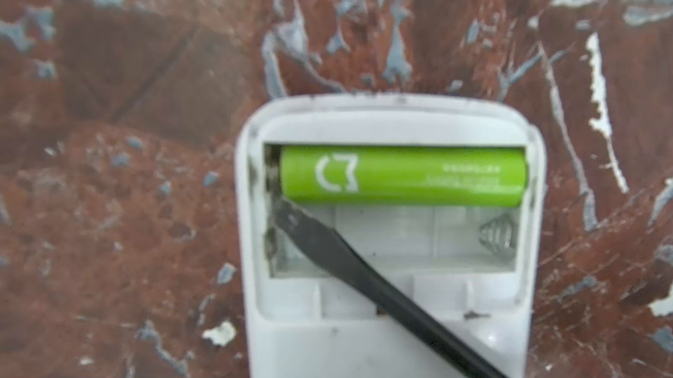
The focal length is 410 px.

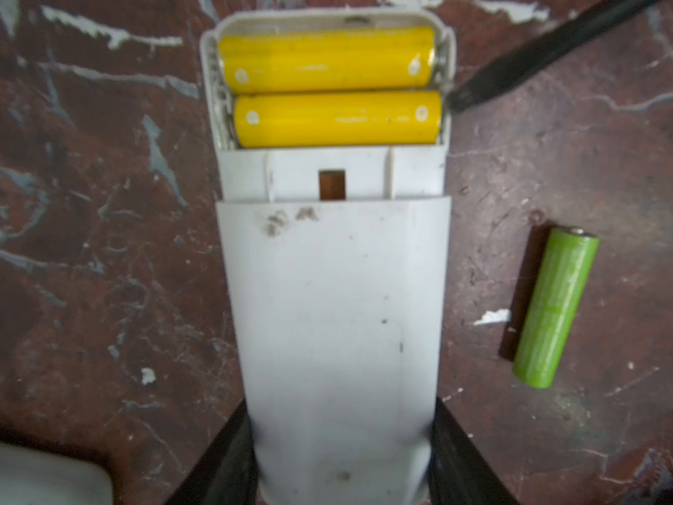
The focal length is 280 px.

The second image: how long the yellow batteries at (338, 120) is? Roughly 1.8 inches.
